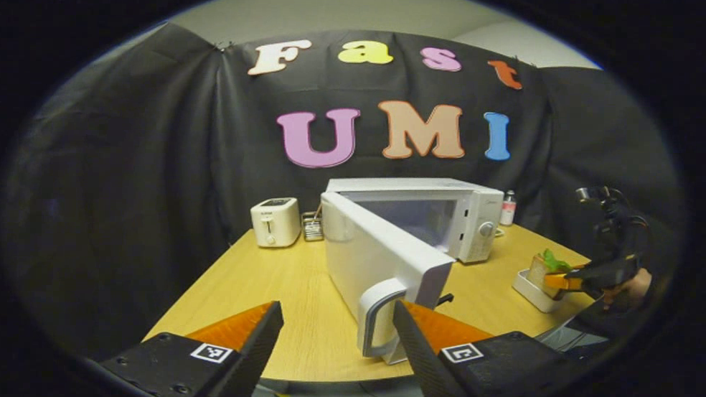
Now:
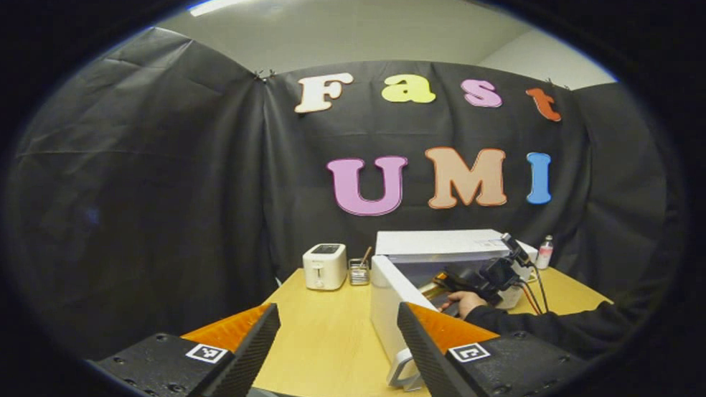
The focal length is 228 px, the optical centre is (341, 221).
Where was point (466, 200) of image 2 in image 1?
[422, 151]
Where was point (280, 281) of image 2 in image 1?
[231, 243]
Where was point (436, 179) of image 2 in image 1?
[390, 130]
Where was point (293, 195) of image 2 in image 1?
[242, 152]
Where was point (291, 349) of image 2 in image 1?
[242, 308]
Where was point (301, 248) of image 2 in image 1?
[250, 203]
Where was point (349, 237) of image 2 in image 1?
[299, 189]
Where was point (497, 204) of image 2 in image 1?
[454, 157]
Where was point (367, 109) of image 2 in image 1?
[322, 68]
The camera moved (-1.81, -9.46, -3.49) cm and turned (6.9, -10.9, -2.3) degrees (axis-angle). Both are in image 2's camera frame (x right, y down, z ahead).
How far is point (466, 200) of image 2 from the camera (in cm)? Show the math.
Same point in image 1: (422, 151)
Lens distortion: too large to triangulate
Depth by eye: about 81.0 cm
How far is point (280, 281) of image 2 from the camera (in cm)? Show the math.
Same point in image 1: (231, 243)
Lens distortion: too large to triangulate
Depth by eye: about 102.1 cm
